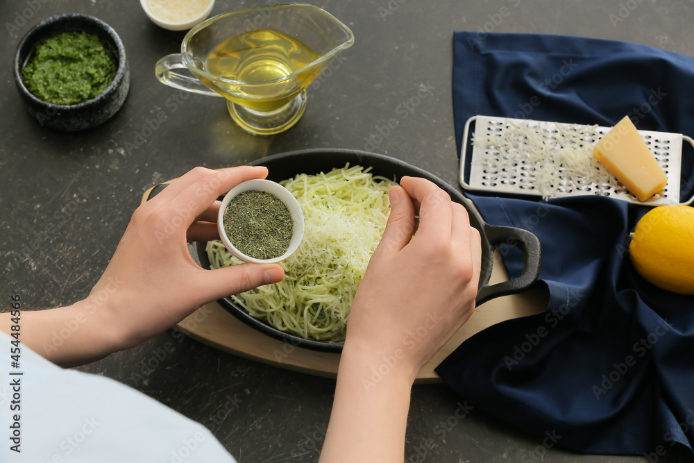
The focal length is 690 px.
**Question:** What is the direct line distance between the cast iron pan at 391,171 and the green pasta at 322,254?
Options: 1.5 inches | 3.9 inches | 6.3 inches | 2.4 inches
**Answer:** 3.9 inches

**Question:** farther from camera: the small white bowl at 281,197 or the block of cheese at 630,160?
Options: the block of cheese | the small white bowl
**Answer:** the block of cheese

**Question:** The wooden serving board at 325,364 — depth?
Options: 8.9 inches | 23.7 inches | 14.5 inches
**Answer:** 23.7 inches

